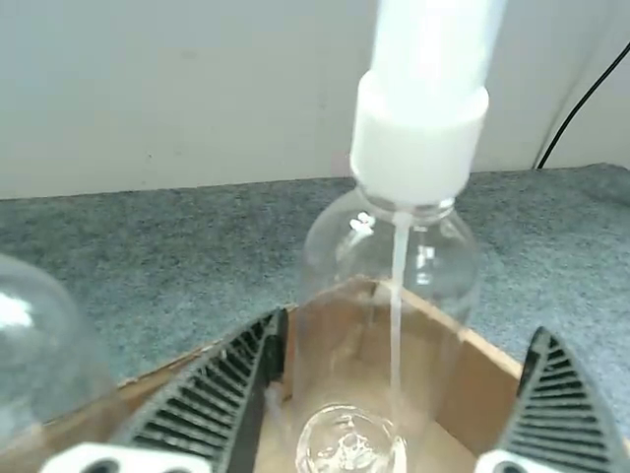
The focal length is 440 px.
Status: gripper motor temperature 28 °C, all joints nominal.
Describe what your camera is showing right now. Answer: A clear, empty-looking bottle with a white top stands upright between two black ribbed gripper fingers, above an open brown cardboard box. Part of another clear, rounded object shows at the left edge. Behind them are a grey, felt-like surface, a pale wall and a thin black cable at the upper right.
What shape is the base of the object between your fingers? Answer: Round, like a circle.
Depth estimate for point (594, 85), please. In mm, please. Answer: approx. 354 millimetres
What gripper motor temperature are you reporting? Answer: My gripper motor temperature is 28 °C.
What's the z-distance of point (141, 53) from the camera (mm)? Answer: approx. 250 millimetres
Estimate the distance between the camera and the cardboard box at (482, 379). In mm, please. Answer: approx. 144 millimetres
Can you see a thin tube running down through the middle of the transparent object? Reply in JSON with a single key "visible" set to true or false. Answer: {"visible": true}
Measure the straight-line distance from point (246, 248) to the cardboard box at (482, 379). In mm, please. Answer: approx. 148 millimetres
